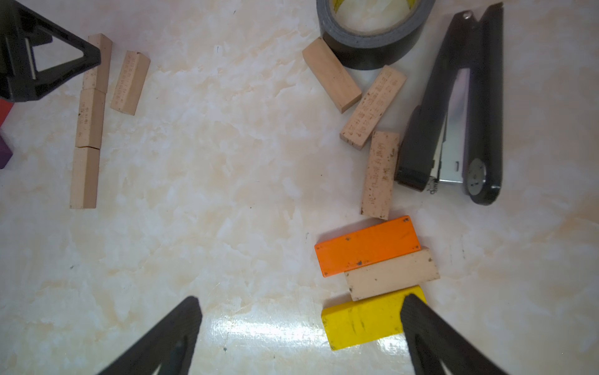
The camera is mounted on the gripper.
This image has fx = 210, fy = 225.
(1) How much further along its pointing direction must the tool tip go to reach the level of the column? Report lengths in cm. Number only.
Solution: 22.2
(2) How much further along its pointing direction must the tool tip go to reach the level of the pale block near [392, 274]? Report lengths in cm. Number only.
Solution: 7.1
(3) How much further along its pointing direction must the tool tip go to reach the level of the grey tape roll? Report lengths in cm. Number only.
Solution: 16.5
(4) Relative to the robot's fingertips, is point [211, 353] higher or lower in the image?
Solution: Lower.
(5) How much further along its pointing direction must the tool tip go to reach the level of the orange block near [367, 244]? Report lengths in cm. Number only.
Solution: 8.7
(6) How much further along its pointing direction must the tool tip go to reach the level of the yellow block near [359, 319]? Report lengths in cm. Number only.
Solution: 5.4
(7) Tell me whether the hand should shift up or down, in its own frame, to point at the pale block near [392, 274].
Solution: down
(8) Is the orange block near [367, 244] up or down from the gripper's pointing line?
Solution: down
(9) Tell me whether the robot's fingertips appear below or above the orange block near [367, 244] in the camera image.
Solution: Below.
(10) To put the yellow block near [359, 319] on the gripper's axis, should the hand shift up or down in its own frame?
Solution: down
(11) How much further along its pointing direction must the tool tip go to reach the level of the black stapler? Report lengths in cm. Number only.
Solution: 12.5
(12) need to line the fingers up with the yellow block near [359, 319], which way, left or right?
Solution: right
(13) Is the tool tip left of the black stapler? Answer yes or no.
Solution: Yes.
